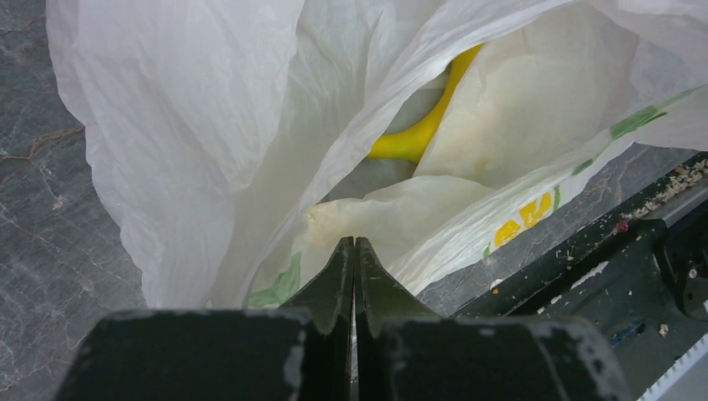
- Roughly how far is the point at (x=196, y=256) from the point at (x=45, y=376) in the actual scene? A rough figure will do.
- 9 centimeters
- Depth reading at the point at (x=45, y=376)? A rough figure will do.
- 17 centimeters
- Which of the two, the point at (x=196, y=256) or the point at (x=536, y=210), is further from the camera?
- the point at (x=536, y=210)
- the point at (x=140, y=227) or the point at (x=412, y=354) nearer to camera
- the point at (x=412, y=354)
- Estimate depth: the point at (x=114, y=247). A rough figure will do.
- 18 centimeters
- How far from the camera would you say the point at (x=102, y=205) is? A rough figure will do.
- 18 centimeters
